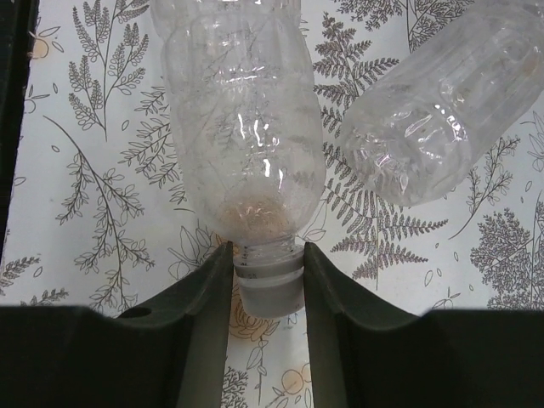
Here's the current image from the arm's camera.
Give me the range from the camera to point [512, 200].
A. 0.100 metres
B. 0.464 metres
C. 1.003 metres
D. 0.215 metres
D
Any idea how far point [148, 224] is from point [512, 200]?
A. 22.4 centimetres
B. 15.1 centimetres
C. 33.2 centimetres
A
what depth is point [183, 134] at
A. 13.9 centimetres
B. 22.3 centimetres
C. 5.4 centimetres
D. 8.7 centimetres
A
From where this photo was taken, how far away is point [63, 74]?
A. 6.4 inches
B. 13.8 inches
A
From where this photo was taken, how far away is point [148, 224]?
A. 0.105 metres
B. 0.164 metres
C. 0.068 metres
B
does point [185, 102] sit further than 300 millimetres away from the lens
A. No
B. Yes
A
